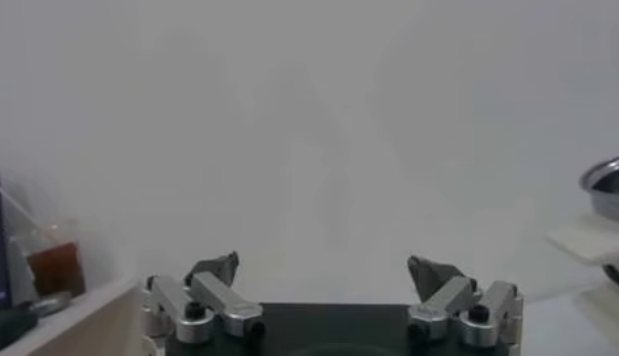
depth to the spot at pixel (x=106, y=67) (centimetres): 73.2
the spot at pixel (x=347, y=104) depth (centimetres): 67.2
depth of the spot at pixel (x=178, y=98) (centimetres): 71.5
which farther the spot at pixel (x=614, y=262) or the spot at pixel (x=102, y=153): spot at pixel (x=102, y=153)
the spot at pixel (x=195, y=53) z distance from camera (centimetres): 70.5
